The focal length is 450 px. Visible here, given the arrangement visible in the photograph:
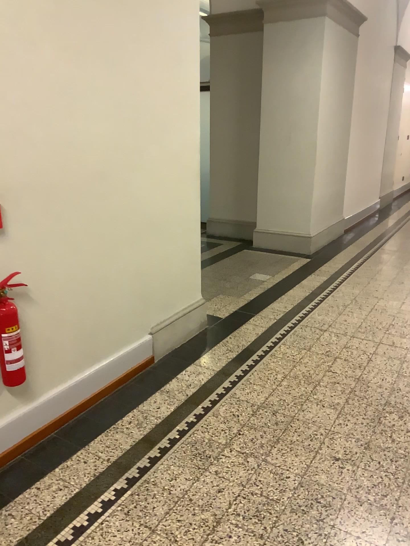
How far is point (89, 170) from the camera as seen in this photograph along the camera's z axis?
2420 mm

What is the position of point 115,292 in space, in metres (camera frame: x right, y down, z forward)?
(-0.54, 0.15, 2.75)

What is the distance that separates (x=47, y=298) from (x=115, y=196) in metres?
0.71

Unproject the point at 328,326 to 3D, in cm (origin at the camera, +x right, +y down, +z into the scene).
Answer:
(101, 48, 367)

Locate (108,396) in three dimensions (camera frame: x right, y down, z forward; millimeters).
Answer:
(-566, 772, 2697)

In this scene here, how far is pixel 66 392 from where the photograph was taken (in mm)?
2482

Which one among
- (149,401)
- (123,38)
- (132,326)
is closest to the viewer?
(123,38)

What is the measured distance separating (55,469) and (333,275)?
3.54 metres

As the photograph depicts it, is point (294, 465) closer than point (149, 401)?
Yes

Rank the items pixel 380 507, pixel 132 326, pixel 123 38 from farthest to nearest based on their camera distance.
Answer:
pixel 132 326 > pixel 123 38 > pixel 380 507

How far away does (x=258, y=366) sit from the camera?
10.0 ft

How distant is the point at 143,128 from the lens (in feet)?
8.98

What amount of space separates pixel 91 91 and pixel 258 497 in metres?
2.11

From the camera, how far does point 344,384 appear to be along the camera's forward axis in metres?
2.83

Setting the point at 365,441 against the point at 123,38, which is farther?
the point at 123,38

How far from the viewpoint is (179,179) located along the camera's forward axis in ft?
10.5

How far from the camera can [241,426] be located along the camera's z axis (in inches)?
96.2

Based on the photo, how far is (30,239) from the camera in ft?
7.07

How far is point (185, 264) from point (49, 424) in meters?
1.51

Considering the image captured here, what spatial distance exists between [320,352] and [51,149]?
7.32 feet

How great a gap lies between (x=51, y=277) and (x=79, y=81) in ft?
3.27

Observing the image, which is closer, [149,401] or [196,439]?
[196,439]

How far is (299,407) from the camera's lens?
260cm
